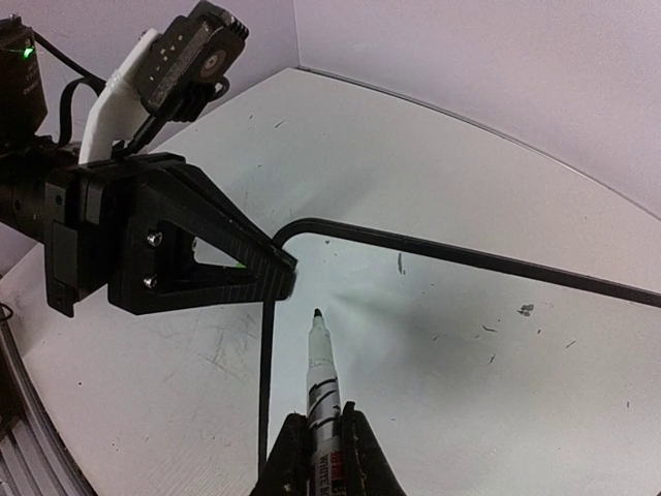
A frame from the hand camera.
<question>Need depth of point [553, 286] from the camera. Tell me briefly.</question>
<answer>Close to 12.6cm.</answer>
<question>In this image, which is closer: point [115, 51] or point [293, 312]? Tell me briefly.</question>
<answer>Point [293, 312], by the look of it.</answer>
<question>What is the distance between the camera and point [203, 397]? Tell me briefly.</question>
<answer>Maybe 29.5cm.</answer>
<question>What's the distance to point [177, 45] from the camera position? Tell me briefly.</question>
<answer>Looks like 12.0cm.</answer>
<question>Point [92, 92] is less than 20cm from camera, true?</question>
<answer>No.</answer>
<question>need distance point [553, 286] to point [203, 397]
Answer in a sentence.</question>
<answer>I get 29.1cm.</answer>
